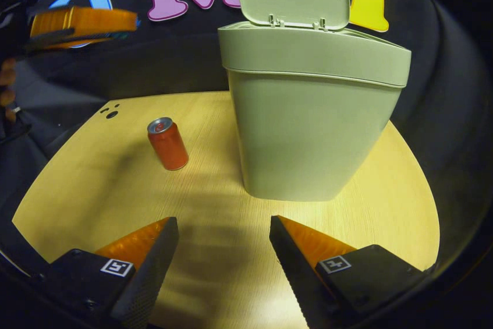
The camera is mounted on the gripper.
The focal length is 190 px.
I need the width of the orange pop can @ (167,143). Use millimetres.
Around 60 mm, I'd say.
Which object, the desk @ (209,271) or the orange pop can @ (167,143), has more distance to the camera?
The orange pop can, I'd say.
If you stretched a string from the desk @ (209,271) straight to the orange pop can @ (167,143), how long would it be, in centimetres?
It comes to 26.5 cm.
